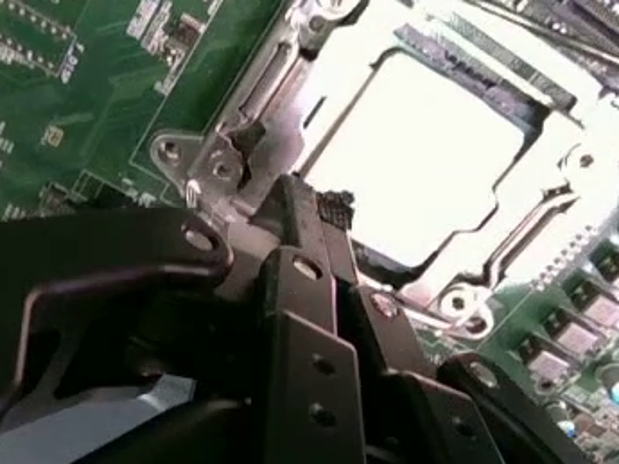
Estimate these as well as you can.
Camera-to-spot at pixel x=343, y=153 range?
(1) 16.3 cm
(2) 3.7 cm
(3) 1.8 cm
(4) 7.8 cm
(1) 16.3 cm
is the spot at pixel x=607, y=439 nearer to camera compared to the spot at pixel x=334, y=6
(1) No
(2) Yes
(1) No
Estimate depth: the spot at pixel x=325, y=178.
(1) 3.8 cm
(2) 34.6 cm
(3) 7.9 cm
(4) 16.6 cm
(4) 16.6 cm
